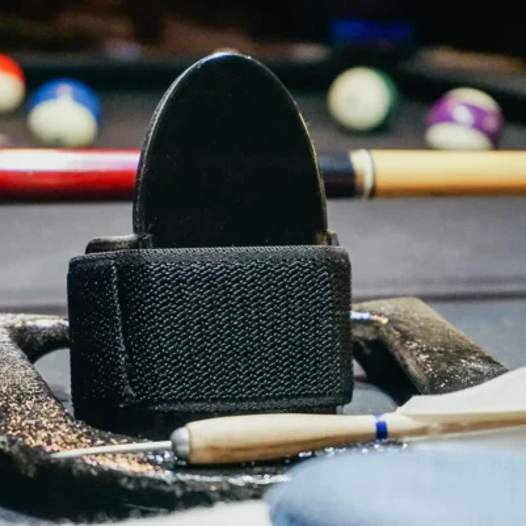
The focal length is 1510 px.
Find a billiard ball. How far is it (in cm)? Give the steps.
Pixel: (64, 114)
Edge pixels: (30, 105), (100, 123)
Size in the image = sqrt((100 - 30)^2 + (123 - 105)^2) = 72 px
Real size ≈ 5.5 cm
Depth = focal length * real size / size in the image = 1510 * 5.5 / 72 = 115.3 cm
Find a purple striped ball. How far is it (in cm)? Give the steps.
Pixel: (465, 121)
Edge pixels: (426, 125), (501, 118)
Size in the image = sqrt((501 - 426)^2 + (125 - 118)^2) = 75 px
Real size ≈ 5.8 cm
Depth = focal length * real size / size in the image = 1510 * 5.8 / 75 = 116.8 cm
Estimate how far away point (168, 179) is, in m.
0.668
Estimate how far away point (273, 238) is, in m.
0.672
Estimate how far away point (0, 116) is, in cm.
131.5
